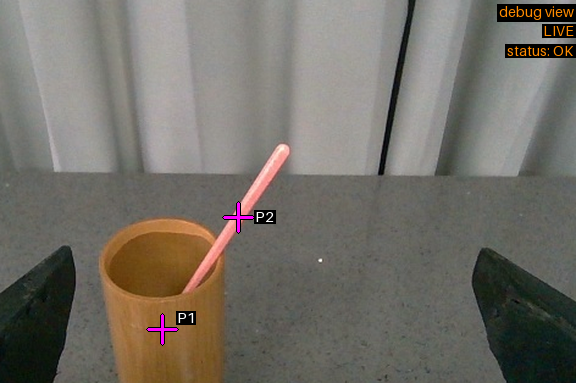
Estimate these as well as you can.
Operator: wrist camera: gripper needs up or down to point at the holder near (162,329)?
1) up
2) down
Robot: 2) down
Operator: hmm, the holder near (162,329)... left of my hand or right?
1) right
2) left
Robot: 2) left
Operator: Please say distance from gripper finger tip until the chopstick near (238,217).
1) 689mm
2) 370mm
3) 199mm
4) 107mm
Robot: 3) 199mm
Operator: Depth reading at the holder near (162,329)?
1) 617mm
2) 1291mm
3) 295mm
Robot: 3) 295mm
